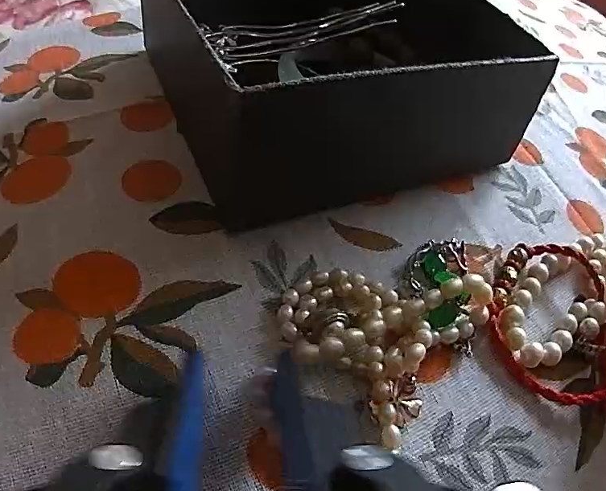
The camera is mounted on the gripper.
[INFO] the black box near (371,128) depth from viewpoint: 5.6 in
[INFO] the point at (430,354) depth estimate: 5.6 in
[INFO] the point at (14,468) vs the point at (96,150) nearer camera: the point at (14,468)
